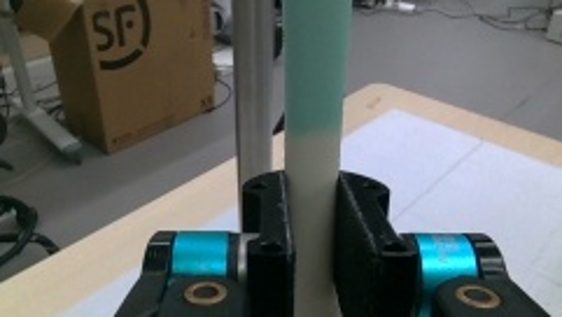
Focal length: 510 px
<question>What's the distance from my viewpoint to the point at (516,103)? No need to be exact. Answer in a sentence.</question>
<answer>It's roughly 2.3 m from the lens.</answer>
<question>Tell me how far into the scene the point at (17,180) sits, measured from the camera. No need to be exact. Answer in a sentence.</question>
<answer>It's roughly 1.7 m from the lens.</answer>
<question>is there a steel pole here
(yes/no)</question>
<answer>yes</answer>
